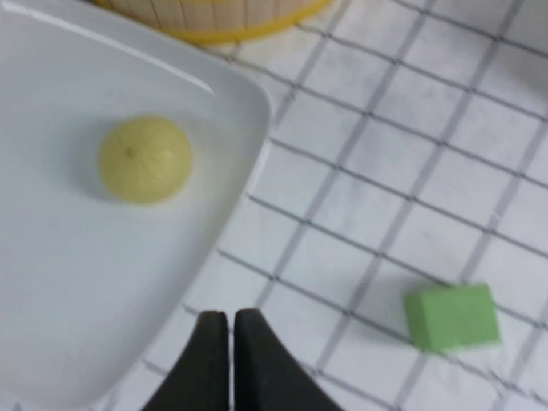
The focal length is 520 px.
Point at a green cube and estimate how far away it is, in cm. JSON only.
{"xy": [450, 313], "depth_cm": 26.4}
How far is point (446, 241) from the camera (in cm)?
30.7
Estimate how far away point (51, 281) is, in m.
0.316
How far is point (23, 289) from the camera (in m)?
0.317
